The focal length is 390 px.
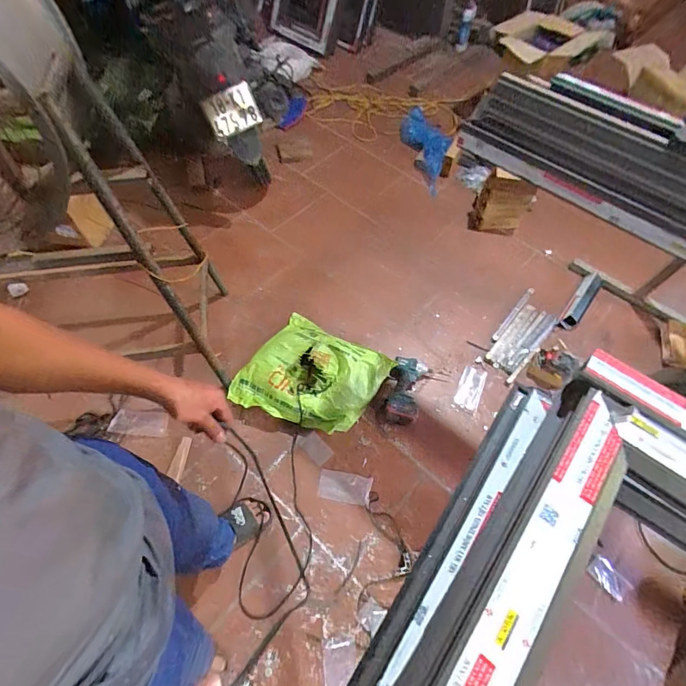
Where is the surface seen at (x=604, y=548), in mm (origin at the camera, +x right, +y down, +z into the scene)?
(828, 653, 1230)

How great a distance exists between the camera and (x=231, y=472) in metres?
1.286

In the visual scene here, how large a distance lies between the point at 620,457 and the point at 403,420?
94.2cm

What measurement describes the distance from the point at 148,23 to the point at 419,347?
1.575 m

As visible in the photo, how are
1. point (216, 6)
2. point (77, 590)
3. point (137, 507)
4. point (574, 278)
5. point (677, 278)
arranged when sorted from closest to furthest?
point (77, 590), point (137, 507), point (216, 6), point (677, 278), point (574, 278)

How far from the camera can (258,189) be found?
161.6 cm

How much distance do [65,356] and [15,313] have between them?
6.9cm

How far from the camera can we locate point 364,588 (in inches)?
44.96

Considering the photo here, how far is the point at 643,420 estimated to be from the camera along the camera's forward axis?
462mm

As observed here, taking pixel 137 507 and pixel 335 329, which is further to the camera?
pixel 335 329

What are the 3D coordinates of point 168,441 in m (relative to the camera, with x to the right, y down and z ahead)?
(-0.588, 0.333, 1.306)

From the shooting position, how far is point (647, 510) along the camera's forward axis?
1.525ft

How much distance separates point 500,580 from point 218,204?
1792 mm

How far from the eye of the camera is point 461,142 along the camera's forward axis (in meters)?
0.822

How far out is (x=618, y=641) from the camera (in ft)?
3.661

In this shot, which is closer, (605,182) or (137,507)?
(137,507)

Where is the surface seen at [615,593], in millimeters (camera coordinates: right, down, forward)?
(813, 747, 1158)

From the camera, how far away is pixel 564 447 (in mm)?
450

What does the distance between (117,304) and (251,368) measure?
2.005 feet

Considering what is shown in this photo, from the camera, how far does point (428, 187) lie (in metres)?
1.969

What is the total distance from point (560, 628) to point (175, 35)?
2.233m

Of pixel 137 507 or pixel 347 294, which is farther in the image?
pixel 347 294

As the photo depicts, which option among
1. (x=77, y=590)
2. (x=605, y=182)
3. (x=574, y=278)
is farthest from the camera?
(x=574, y=278)
